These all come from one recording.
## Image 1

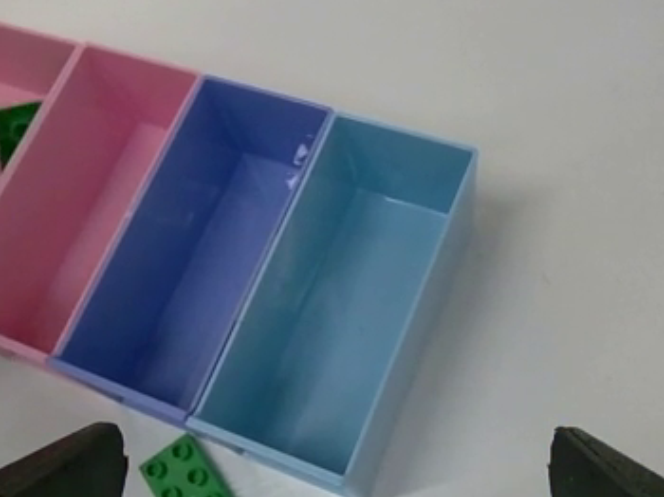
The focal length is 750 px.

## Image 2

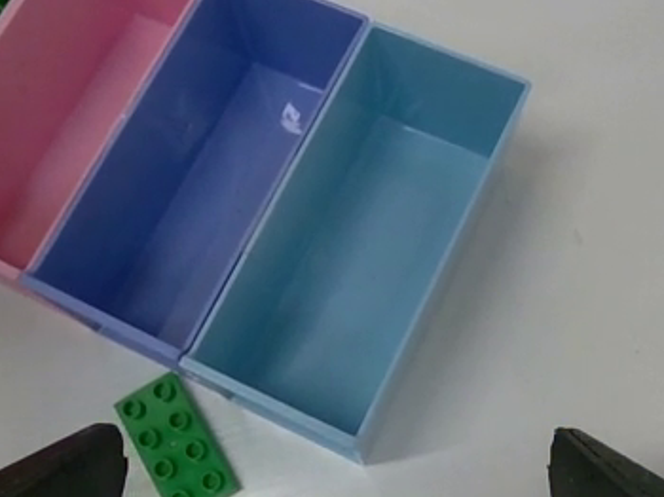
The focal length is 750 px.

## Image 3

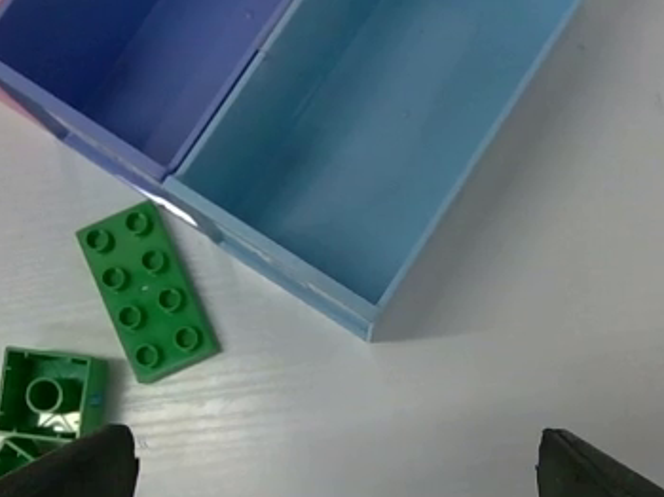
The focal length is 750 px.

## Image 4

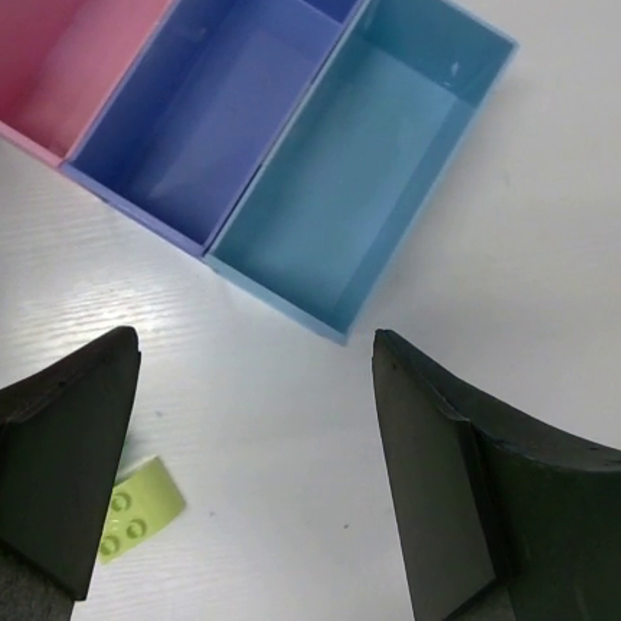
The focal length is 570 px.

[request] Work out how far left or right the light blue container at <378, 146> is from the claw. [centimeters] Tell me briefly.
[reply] Close to 6.4 centimetres right.
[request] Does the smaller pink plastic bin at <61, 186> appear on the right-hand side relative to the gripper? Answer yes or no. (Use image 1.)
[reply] No
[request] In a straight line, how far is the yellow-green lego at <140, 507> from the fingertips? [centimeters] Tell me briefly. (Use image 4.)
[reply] Around 18.8 centimetres, I'd say.
